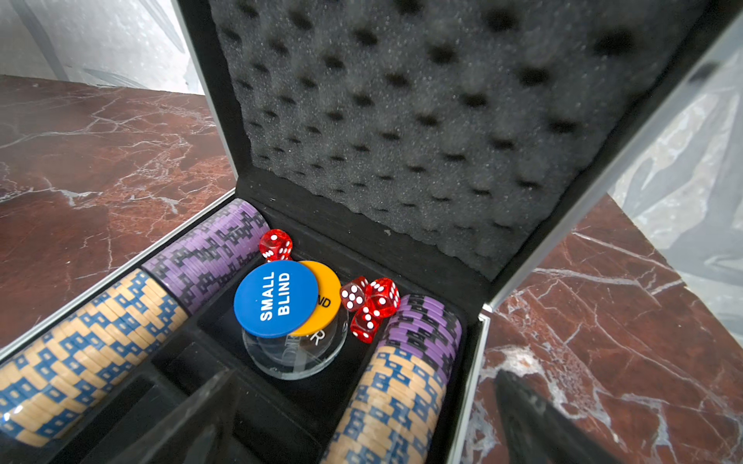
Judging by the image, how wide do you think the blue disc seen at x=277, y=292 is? I'd estimate 5cm.
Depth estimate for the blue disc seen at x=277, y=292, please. Looks like 16cm.
